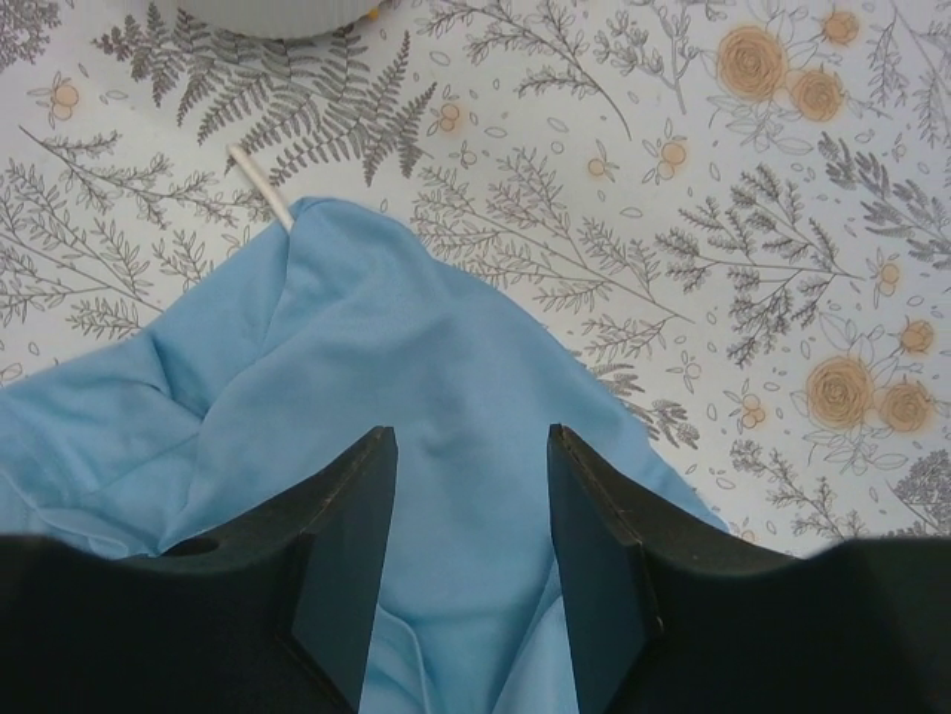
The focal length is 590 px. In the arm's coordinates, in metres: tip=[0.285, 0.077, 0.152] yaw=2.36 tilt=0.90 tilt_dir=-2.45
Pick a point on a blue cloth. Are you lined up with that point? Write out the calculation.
Blue cloth: pixel (332, 333)
Spot straight below the gripper: (443, 409)
Error right in the image ≈ -0.050 m
Error up in the image ≈ 0.035 m
Image right, in the arm's axes = (cos(yaw), sin(yaw)) = (cos(2.36), sin(2.36)) = (-0.710, 0.704)
Image up, in the arm's axes = (-sin(yaw), cos(yaw)) = (-0.704, -0.710)
Move = error right × image right + error up × image up = -0.050 × (-0.710, 0.704) + 0.035 × (-0.704, -0.710) = (0.011, -0.060) m
Target = tip + move = (0.285, 0.077) + (0.011, -0.060) = (0.296, 0.017) m
Length of the move = √(0.011² + (-0.060)²) = 0.061 m
Lined up (within 0.02 m)? 0.061 ≥ 0.02, so no
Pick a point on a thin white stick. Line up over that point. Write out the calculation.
Thin white stick: pixel (239, 155)
Spot straight below the gripper: (443, 409)
Error right in the image ≈ -0.094 m
Error up in the image ≈ 0.118 m
Image right, in the arm's axes = (cos(yaw), sin(yaw)) = (cos(2.36), sin(2.36)) = (-0.710, 0.704)
Image up, in the arm's axes = (-sin(yaw), cos(yaw)) = (-0.704, -0.710)
Move = error right × image right + error up × image up = -0.094 × (-0.710, 0.704) + 0.118 × (-0.704, -0.710) = (-0.016, -0.150) m
Target = tip + move = (0.285, 0.077) + (-0.016, -0.150) = (0.269, -0.073) m
Length of the move = √((-0.016)² + (-0.150)²) = 0.151 m
Lined up to begin with (within 0.02 m)? 0.151 ≥ 0.02, so no
